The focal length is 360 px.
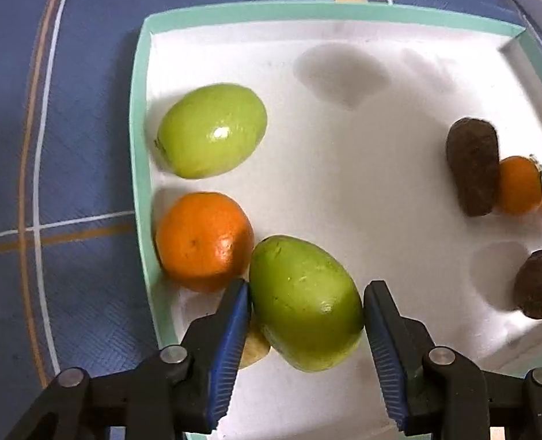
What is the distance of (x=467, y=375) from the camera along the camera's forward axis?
6.6 centimetres

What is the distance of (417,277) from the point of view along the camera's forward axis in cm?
16.4

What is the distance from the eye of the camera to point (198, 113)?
135 mm

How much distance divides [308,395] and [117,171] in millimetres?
138

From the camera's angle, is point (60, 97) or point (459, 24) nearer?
point (60, 97)

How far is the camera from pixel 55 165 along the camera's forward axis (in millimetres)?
158

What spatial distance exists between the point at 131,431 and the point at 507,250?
8.13 inches

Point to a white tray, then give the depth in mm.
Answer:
[332,17], 185 mm

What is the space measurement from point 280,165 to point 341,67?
0.255 ft

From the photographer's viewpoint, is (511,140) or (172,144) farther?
(511,140)

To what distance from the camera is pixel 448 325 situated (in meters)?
0.159

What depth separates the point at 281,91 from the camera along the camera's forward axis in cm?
18.4

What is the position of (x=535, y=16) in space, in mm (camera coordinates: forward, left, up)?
(263, -294, 225)

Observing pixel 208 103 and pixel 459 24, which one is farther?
pixel 459 24

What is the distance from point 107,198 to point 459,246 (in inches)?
7.22

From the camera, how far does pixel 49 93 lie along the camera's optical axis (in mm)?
167

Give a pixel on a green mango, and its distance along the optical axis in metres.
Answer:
(305, 303), 0.105 metres

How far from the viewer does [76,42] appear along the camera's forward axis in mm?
178

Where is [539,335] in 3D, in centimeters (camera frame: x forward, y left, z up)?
(16.3, -16.3, -7.6)
